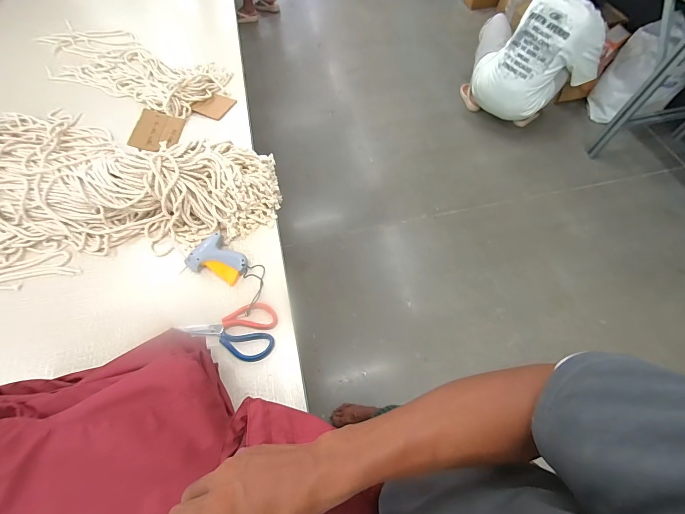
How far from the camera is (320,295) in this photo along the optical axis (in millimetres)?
1389

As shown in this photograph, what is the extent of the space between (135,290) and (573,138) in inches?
90.02

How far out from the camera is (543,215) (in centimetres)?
174.3

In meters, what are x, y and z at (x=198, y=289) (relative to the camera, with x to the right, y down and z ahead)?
(-0.299, 0.067, 0.648)

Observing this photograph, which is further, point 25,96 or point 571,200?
point 571,200

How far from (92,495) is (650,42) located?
2.694 metres

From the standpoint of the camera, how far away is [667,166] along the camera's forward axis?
1.796 metres

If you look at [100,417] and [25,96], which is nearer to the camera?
[100,417]

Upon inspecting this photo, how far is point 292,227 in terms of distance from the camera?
5.184ft

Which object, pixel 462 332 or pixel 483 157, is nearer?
pixel 462 332

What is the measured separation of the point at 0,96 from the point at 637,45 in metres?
3.065

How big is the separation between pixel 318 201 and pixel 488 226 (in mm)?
889

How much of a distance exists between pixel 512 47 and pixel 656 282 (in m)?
1.380

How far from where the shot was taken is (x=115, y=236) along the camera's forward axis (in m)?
0.689

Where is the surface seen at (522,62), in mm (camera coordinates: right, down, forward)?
(902, -980, 1576)

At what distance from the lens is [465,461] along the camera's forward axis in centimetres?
26.2

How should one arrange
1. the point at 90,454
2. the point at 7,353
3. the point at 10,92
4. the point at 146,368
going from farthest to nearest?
the point at 10,92
the point at 7,353
the point at 146,368
the point at 90,454

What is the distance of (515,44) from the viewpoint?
158.0 cm

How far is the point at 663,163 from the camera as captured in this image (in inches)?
70.97

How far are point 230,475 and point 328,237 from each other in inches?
51.82

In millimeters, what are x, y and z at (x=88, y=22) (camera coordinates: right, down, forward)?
(-1232, -1140, 1501)

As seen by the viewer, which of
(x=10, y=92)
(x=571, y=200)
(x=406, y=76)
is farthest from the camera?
(x=406, y=76)

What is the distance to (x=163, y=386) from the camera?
43.7 cm
